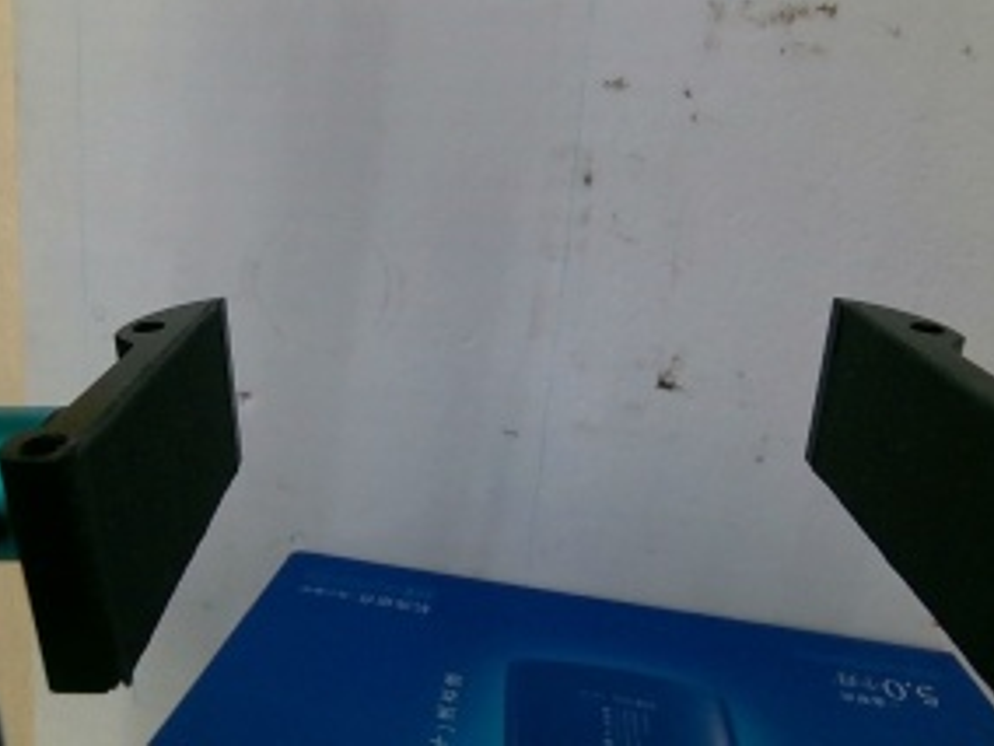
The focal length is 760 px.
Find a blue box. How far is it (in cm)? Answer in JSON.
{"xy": [593, 677], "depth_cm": 23.7}
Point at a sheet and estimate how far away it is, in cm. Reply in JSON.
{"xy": [453, 169], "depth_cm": 26.1}
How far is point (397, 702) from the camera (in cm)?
21.8
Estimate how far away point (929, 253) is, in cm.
24.7
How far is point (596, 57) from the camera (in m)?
0.248
